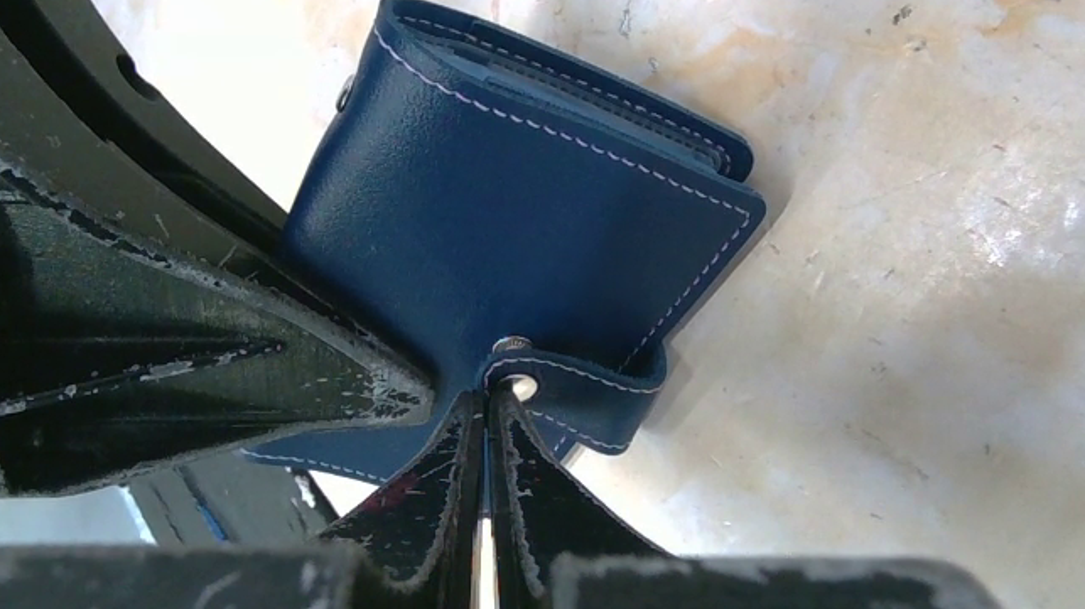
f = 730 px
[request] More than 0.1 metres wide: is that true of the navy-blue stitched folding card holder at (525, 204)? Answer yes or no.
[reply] no
